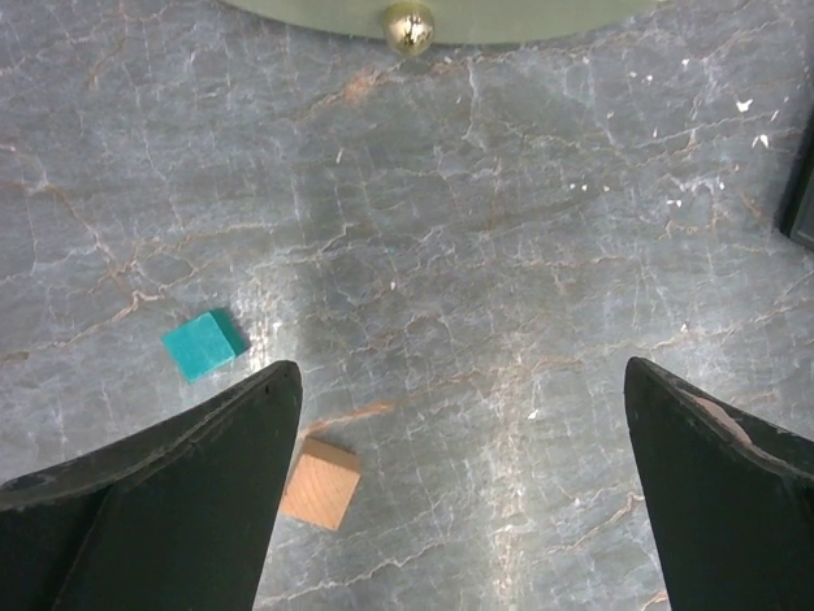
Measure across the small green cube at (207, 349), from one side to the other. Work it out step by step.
Physical span ≈ 2.5 cm
Edge pixels: (191, 320), (217, 367)
Apparent span = √((217 − 191)² + (367 − 320)²) = 54 px
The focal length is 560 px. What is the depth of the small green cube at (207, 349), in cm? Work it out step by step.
Depth = focal length × physical span ÷ apparent span = 560 × 2.5 ÷ 54 = 25.9 cm
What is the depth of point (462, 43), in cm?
27.9
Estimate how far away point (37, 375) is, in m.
0.263
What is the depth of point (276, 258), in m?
0.285
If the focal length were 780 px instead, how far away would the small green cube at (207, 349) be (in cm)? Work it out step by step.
Depth = focal length × physical span ÷ apparent span = 780 × 2.5 ÷ 54 = 36.1 cm
